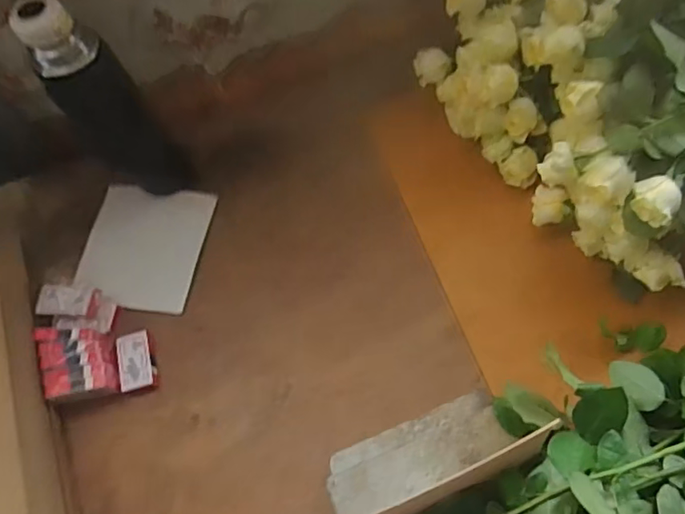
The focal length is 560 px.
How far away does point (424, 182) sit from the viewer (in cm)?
75.1

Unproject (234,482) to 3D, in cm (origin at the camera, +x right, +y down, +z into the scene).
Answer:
(-11.7, 26.0, 65.2)

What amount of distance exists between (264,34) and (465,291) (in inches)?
17.46

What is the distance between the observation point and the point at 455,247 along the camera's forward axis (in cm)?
70.4

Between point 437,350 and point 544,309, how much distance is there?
0.452 feet

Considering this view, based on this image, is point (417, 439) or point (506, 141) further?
point (506, 141)

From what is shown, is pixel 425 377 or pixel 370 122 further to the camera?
pixel 370 122

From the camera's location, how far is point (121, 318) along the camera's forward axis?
2.476 ft

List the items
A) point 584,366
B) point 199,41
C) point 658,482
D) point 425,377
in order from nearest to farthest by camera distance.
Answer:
1. point 658,482
2. point 584,366
3. point 425,377
4. point 199,41

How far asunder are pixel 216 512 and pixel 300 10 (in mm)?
644

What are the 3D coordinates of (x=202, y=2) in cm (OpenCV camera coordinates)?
(-15.1, -29.4, 76.5)

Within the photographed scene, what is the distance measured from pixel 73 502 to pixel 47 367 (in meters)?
0.157

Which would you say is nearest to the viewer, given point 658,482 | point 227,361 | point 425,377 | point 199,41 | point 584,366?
point 658,482

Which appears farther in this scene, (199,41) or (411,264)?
(199,41)

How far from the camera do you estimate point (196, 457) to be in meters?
0.674

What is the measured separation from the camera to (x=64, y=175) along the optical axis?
89.7cm

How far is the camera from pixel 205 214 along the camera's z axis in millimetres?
817

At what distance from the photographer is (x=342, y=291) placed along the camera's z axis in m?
0.725

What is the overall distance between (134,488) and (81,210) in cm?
39.2

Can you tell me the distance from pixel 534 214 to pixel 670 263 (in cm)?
17.7

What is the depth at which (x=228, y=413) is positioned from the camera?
2.270 feet

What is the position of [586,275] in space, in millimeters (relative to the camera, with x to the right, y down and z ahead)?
(298, 22, 637)

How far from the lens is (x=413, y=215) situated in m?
0.733
